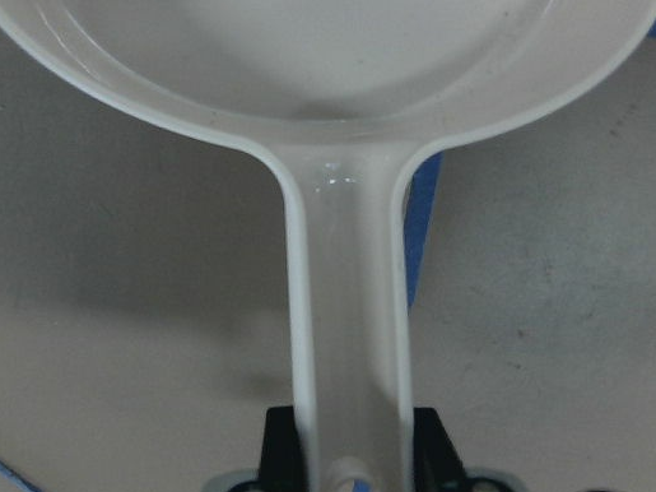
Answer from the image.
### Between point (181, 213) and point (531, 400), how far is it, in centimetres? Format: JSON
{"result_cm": 16.8}

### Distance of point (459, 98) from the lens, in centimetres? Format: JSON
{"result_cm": 19.2}

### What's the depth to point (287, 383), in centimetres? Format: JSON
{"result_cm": 24.6}

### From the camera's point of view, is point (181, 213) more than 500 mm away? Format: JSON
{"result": false}

